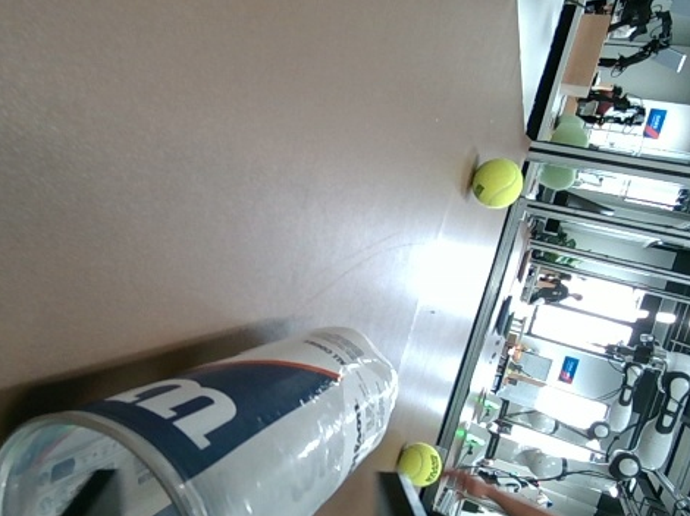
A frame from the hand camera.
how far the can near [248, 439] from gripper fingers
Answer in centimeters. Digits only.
2.2
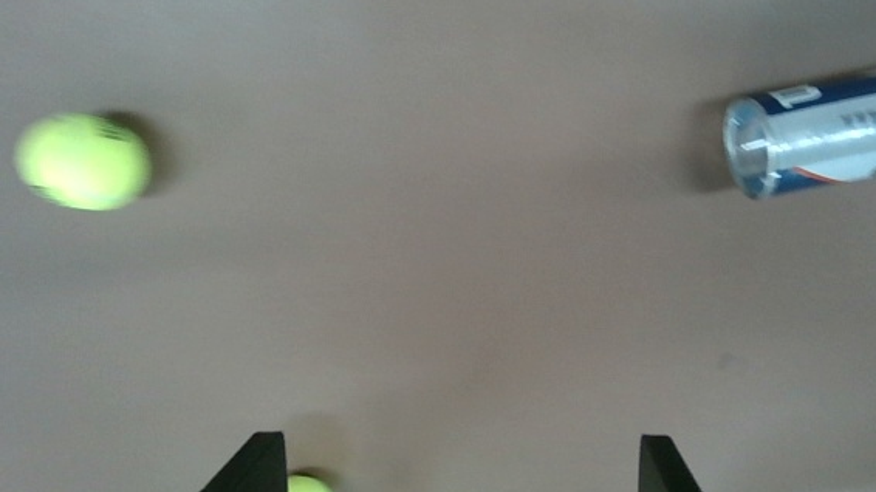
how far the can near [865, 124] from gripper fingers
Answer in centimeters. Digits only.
39.2
